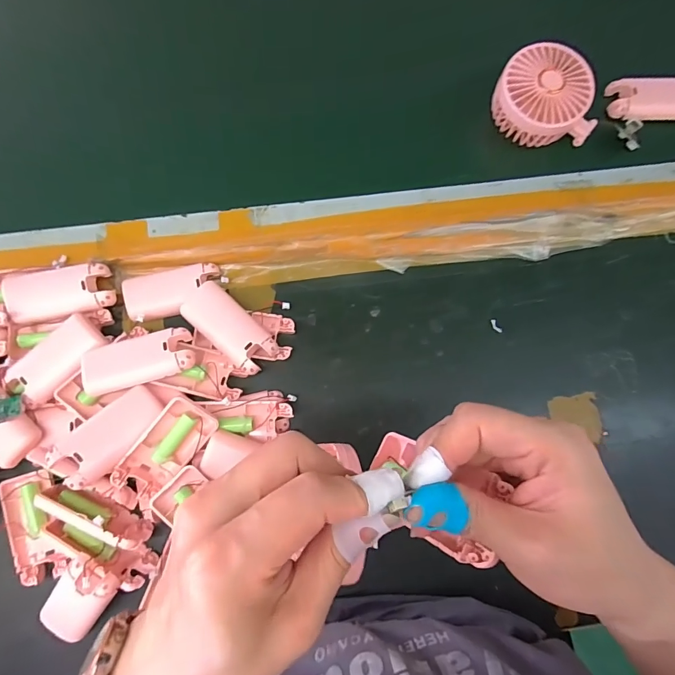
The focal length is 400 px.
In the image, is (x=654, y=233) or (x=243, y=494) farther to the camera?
(x=654, y=233)

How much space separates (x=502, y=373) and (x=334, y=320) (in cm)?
18.1

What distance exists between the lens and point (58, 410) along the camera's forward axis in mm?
363

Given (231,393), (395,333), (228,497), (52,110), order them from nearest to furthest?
(228,497)
(231,393)
(395,333)
(52,110)

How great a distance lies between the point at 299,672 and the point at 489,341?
0.34 m

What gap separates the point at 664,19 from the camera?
636 mm

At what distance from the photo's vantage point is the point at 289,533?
5.19 inches

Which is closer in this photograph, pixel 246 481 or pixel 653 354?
pixel 246 481

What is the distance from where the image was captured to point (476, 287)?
432 millimetres

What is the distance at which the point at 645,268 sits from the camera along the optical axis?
445mm

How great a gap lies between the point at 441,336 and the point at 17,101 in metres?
0.85

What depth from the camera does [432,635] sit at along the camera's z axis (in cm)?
28.0

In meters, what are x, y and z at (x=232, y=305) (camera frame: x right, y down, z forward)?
(-0.100, -0.029, 0.377)

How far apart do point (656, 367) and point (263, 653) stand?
467 mm

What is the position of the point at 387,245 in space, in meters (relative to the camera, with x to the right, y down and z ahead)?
(0.050, -0.092, 0.416)

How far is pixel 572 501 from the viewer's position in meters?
0.16

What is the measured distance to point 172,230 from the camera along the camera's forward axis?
1.315 feet

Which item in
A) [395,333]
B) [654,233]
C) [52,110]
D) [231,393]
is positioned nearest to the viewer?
[231,393]

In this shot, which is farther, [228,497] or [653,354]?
[653,354]

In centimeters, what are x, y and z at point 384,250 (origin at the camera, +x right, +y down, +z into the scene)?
(4.8, -8.7, 41.8)

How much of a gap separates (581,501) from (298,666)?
0.24 m

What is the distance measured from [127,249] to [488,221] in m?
0.36

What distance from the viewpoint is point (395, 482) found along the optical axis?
0.16 meters
